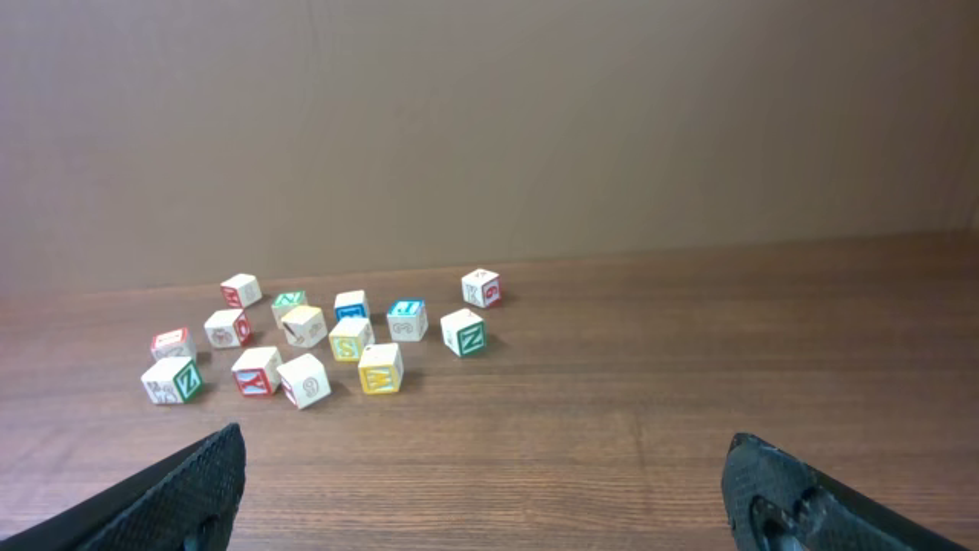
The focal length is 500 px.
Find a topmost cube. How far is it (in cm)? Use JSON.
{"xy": [481, 282], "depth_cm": 52.6}
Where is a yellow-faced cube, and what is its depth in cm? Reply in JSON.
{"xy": [383, 368], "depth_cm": 40.8}
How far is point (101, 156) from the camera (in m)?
0.61
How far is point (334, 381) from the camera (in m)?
0.44
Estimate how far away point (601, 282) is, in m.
0.56
